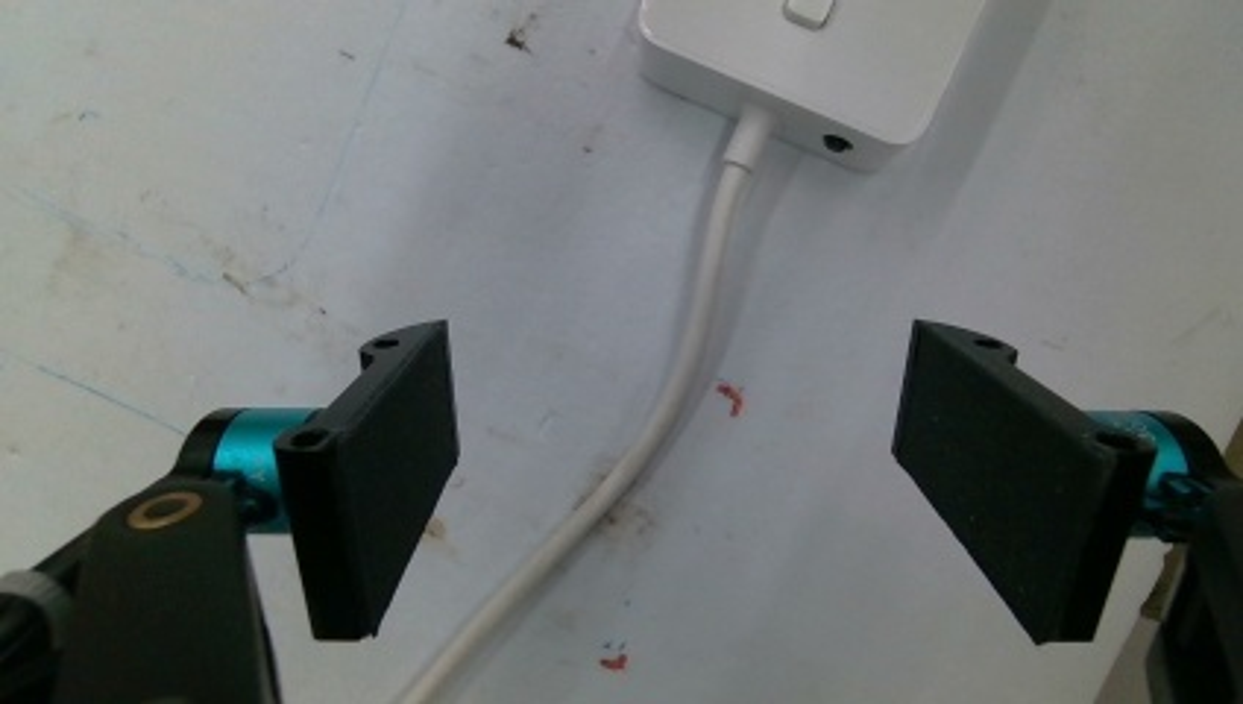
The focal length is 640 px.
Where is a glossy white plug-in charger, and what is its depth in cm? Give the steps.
Pixel: (842, 63)
Edge pixels: (658, 85), (948, 85)
Apparent span = 948 - 658 = 290 px
Real span ~ 8.3 cm
Distance from the camera = focal length * real span / apparent span = 640 * 8.3 / 290 = 18.3 cm
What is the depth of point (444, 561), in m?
0.218
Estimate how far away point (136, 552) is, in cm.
5.9
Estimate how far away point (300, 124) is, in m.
0.215
